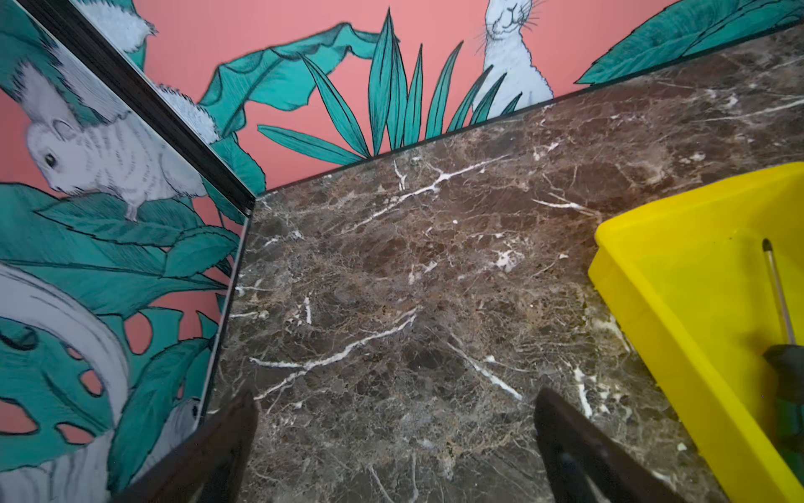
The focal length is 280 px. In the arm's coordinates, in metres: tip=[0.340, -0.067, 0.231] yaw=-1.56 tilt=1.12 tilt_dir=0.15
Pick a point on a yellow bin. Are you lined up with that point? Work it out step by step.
Yellow bin: pixel (676, 271)
Where the gripper would land if it went straight down: (458, 444)
Gap right in the image ≈ 0.234 m
Gap up in the image ≈ 0.132 m
Image right, in the arm's axes = (cos(yaw), sin(yaw)) = (cos(-1.56), sin(-1.56)) = (0.011, -1.000)
Image up, in the arm's axes = (-sin(yaw), cos(yaw)) = (1.000, 0.011)
Move = gap right × image right + gap up × image up = 0.234 × (0.011, -1.000) + 0.132 × (1.000, 0.011) = (0.135, -0.233) m
New position = tip + move = (0.340, -0.067) + (0.135, -0.233) = (0.475, -0.300) m
Distance to move = √(0.135² + (-0.233)²) = 0.269 m
Lined up (within 0.02 m)? 0.269 ≥ 0.02, so no
